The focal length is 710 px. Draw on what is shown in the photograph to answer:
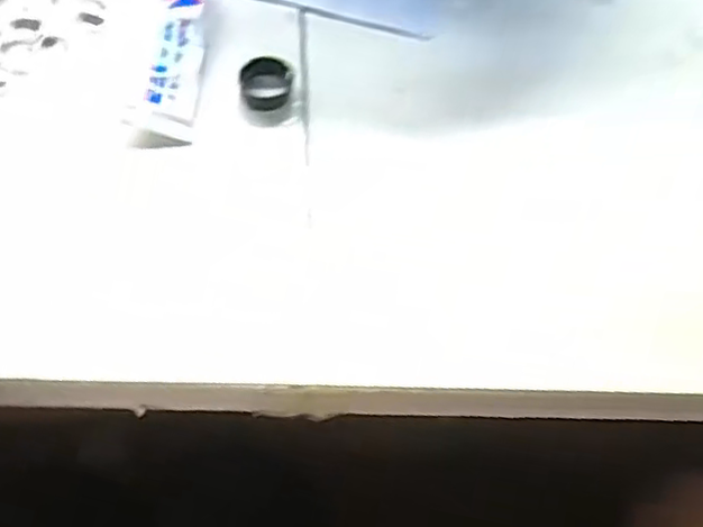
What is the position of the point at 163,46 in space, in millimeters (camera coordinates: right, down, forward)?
(-104, -115, 391)

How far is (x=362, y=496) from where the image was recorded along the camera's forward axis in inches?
30.26

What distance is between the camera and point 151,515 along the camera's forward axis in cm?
73.6

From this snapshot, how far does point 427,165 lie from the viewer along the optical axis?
41.1cm

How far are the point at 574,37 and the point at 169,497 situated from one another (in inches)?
22.74

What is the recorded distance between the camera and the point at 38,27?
0.39 metres

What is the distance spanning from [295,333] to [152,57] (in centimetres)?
16.8

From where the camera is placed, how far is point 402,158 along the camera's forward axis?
410mm

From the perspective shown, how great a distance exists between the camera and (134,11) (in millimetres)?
403

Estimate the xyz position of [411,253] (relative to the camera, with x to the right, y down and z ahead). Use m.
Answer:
(0.029, -0.003, 0.409)

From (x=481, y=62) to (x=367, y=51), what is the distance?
61 mm

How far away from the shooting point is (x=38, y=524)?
674mm

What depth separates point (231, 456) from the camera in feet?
2.54

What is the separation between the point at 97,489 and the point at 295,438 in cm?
23.1

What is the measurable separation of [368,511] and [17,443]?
1.271 feet

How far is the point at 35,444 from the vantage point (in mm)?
682

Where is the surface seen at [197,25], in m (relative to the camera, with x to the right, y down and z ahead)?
(-0.087, -0.127, 0.400)

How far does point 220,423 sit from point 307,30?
19.24 inches
